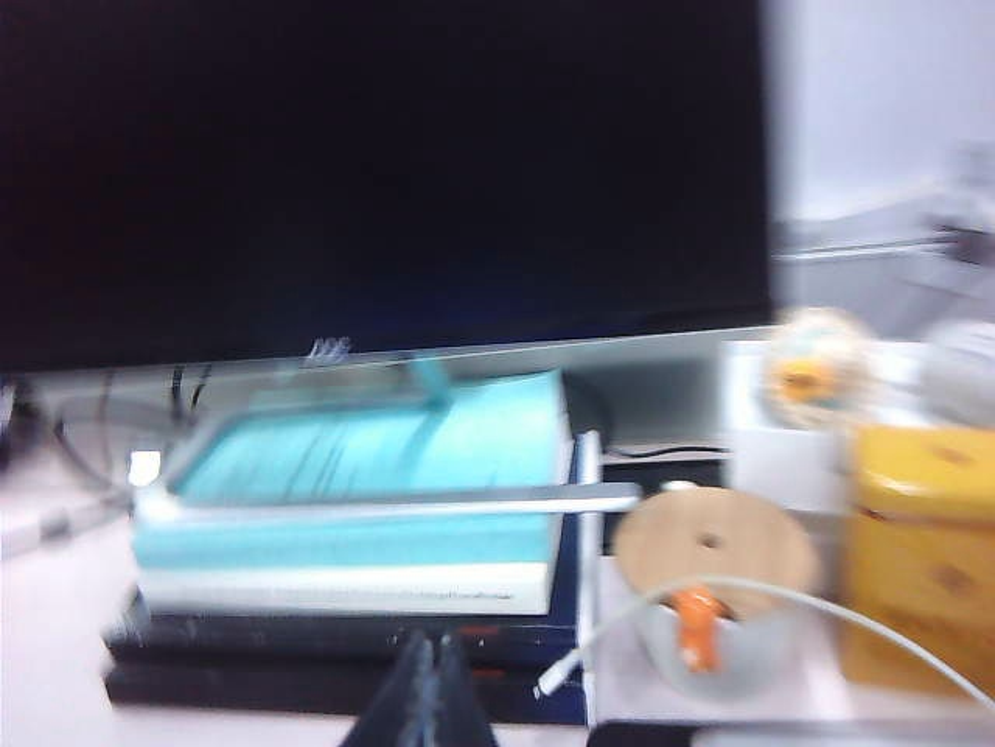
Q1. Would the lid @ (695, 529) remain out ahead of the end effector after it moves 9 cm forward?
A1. Yes.

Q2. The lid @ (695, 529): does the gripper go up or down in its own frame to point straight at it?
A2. down

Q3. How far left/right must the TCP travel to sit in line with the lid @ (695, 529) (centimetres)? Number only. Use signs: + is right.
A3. 11.0

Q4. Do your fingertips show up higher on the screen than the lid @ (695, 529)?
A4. No.

